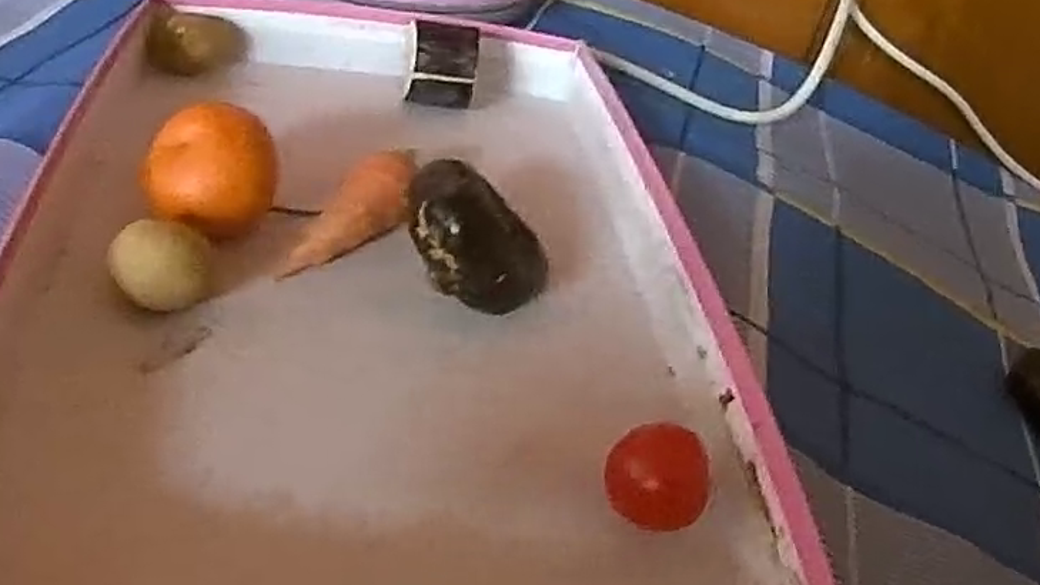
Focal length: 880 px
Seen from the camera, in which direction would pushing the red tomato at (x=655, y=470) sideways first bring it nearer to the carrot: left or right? Left
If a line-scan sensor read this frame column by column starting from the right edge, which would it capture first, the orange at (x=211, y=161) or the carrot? The carrot
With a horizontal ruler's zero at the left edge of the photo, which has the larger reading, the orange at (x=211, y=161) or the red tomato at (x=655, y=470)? The red tomato
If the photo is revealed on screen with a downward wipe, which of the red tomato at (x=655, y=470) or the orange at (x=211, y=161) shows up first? The orange
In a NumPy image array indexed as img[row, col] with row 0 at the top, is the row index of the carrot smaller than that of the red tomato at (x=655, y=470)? Yes
